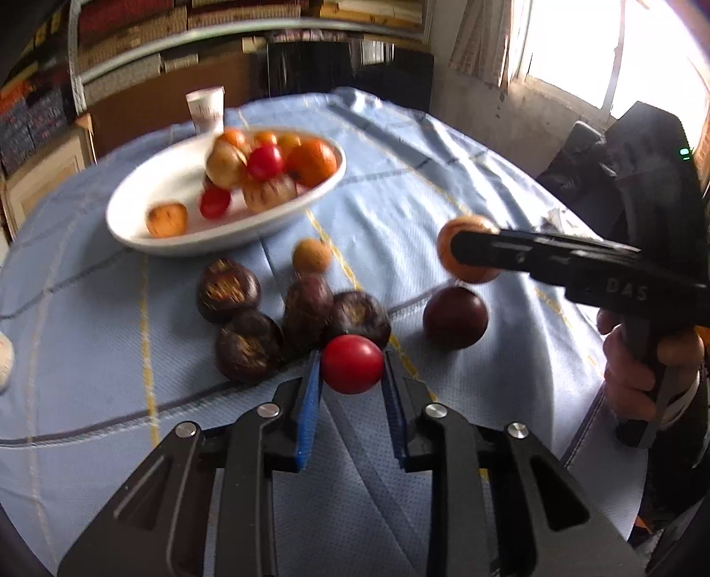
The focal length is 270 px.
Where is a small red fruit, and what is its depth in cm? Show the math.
Position in the image: (351, 363)
Edges: (321, 364), (384, 364)
Size in the image = 384 − 321 = 63 px
Physical size ≈ 2.7 cm
Distance from the camera = focal length × physical size ÷ size in the image = 270 × 2.7 ÷ 63 = 11.6 cm
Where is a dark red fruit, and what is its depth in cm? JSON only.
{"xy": [455, 319], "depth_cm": 14.6}
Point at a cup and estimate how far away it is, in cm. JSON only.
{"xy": [205, 103], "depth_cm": 34.0}
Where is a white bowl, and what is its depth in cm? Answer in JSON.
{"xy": [173, 175], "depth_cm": 26.7}
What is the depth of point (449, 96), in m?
1.248
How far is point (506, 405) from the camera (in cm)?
13.7
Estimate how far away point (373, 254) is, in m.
0.217
